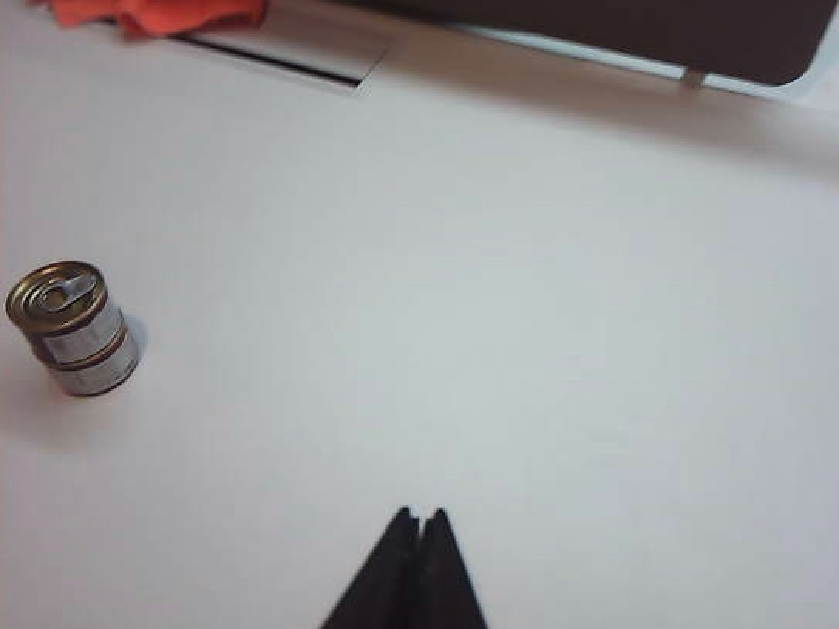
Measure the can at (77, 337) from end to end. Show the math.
Actual size ~ 8.6 cm
Edge pixels: (40, 267), (104, 389)
Apparent size = sqrt((104 - 40)**2 + (389 - 267)**2) = 138 px
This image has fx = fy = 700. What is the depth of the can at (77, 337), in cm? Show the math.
Distance from the camera = focal length * actual size / apparent size = 700 * 8.6 / 138 = 43.6 cm
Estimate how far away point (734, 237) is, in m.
0.587
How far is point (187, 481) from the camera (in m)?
0.424
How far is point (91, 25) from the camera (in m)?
0.747
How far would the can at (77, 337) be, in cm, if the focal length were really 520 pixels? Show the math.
Distance from the camera = focal length * actual size / apparent size = 520 * 8.6 / 138 = 32.4 cm
